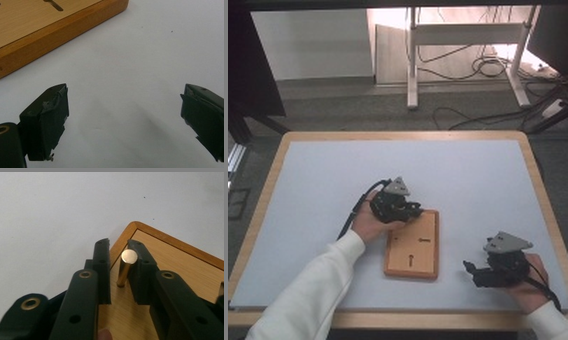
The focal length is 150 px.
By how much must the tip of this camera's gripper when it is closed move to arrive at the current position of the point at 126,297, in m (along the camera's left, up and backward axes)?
(-0.008, -0.033, 0.002)

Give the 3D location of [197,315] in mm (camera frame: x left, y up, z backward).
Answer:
(-28, -19, -50)

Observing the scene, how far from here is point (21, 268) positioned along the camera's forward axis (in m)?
0.13

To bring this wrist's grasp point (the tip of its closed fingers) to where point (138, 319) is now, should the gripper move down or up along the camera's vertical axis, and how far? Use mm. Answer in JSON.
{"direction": "down", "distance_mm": 46}

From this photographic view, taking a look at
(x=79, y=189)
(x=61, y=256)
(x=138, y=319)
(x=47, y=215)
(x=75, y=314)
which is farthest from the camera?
(x=79, y=189)

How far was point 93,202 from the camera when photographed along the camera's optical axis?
176 millimetres

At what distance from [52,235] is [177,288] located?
0.12 meters

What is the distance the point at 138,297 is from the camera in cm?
8.0

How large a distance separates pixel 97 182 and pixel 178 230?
11.9 centimetres

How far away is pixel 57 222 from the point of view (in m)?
0.16

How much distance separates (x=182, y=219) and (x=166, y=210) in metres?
0.02

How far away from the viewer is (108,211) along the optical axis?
171mm

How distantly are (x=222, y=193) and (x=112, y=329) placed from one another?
0.23m

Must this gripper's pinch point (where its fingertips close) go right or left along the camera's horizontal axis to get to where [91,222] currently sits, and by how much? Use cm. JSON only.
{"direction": "left", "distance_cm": 2.4}

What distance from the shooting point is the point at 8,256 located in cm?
13.1

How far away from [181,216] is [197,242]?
0.04 m

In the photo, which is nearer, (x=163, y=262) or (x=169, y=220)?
(x=163, y=262)

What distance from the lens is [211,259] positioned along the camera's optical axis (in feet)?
0.43

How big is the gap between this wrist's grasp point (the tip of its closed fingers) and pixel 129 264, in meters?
0.03

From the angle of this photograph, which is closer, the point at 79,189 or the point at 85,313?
the point at 85,313

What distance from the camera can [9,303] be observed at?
112mm

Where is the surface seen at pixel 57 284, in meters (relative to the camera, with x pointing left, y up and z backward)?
(0.044, -0.023, -0.123)

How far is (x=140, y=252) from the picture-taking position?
0.09m

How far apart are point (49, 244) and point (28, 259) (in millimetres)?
23

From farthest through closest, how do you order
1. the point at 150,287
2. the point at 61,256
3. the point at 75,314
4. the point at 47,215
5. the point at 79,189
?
the point at 79,189, the point at 47,215, the point at 61,256, the point at 150,287, the point at 75,314

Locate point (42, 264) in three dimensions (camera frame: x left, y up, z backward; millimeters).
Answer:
(61, -7, -131)

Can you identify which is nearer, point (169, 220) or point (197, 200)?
point (169, 220)
